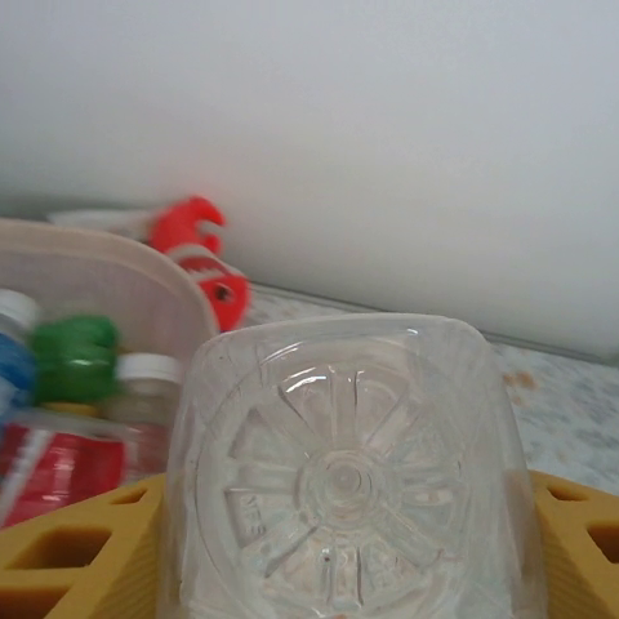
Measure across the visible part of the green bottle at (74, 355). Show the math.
Physical size: about 5.9 cm
Endpoints: (74, 316), (74, 401)
Size in pixels = 401 - 316 = 85 px
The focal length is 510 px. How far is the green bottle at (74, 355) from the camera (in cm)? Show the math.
Depth = focal length * physical size / size in pixels = 510 * 5.9 / 85 = 35.4 cm
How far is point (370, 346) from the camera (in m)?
0.099
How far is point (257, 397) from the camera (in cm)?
9.2
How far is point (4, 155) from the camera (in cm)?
62.6
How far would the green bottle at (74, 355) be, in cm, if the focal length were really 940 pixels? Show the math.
Depth = focal length * physical size / size in pixels = 940 * 5.9 / 85 = 65.2 cm
